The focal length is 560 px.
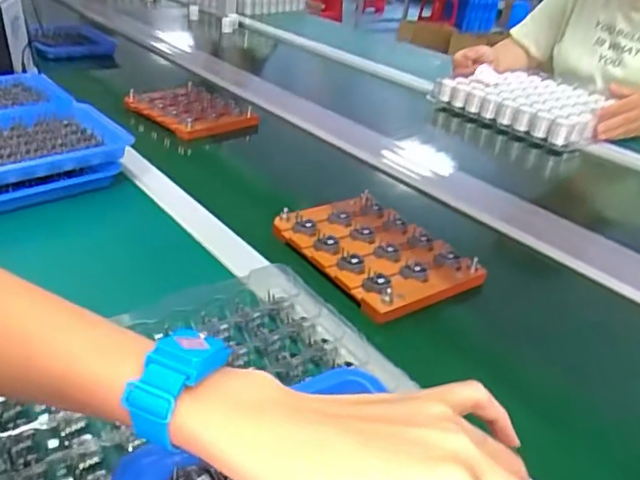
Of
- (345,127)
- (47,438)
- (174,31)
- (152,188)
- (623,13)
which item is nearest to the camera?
(47,438)

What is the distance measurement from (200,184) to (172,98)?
145 millimetres

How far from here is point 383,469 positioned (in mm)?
240

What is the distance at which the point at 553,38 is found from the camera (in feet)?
4.18

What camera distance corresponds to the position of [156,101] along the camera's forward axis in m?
0.90

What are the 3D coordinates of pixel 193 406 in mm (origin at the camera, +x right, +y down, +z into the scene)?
(-57, 75, 252)

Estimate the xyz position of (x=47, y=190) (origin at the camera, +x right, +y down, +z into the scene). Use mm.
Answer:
(-304, -56, 610)

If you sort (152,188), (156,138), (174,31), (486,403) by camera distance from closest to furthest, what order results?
(486,403) < (152,188) < (156,138) < (174,31)

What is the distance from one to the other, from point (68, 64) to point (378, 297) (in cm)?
97.8

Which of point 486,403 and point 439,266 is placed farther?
point 439,266

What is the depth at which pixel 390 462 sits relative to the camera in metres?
0.24

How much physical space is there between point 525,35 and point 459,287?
0.93m

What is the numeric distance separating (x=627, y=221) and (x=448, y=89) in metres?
0.55

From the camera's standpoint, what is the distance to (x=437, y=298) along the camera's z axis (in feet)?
1.79

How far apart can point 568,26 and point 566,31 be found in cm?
1.3

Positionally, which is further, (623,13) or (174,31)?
(174,31)

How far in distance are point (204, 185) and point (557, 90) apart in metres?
0.69

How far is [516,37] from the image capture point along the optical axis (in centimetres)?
127.1

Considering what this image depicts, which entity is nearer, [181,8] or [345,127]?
[345,127]

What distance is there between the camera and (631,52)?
3.694 feet

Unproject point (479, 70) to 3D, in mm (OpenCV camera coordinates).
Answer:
(295, -316, 1073)

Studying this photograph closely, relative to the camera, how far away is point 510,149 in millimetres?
987

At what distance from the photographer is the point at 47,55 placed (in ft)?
3.63
